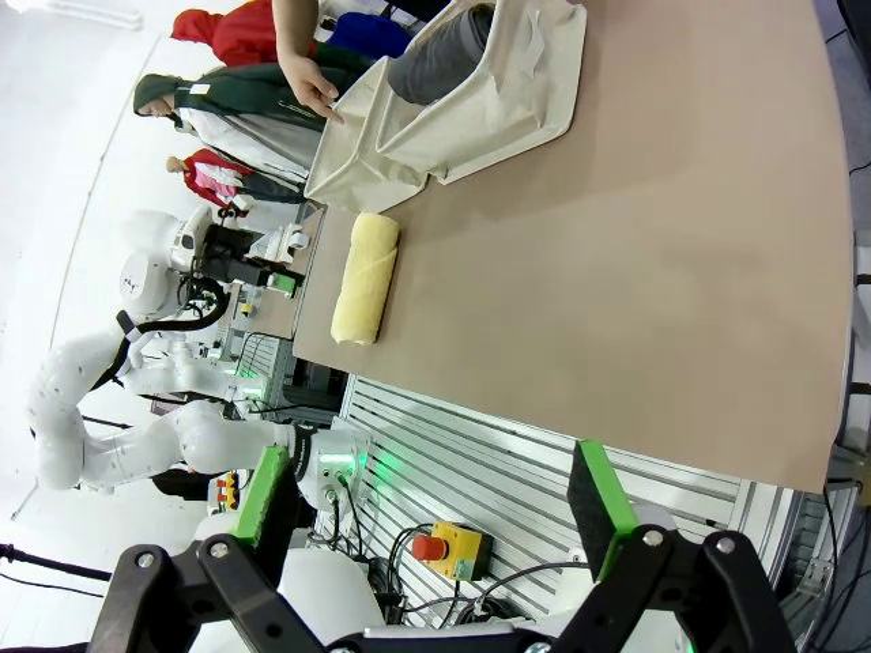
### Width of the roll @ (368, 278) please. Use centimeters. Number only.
7.6

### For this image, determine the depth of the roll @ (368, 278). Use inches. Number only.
30.9

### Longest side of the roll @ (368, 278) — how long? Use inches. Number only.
8.4

